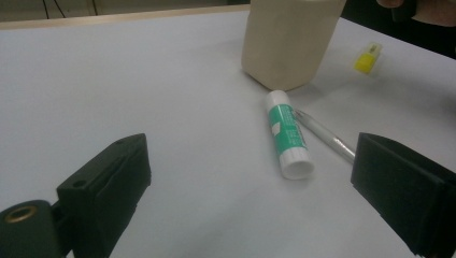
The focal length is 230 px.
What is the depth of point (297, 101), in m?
0.281
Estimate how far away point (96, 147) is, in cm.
19.3
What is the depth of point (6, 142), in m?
0.185
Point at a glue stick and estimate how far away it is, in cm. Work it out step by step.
Position in the image: (288, 138)
Endpoints: (275, 139), (300, 131)
Size in pixels = √((300 − 275)² + (139 − 131)²) = 26 px
Physical size ≈ 2.3 cm
Distance from the camera = focal length × physical size / size in pixels = 230 × 2.3 / 26 = 20.3 cm
